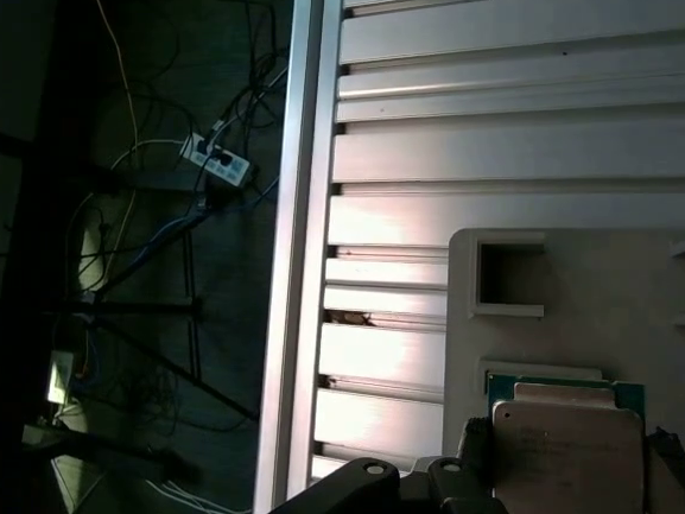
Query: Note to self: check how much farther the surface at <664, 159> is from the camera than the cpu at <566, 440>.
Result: Roughly 10.7 centimeters.
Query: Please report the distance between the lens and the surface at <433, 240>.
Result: That's 27.6 centimeters.
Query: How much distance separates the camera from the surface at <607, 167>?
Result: The depth is 25.7 centimeters.
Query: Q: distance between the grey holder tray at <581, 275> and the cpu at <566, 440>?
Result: The distance is about 12.0 centimeters.
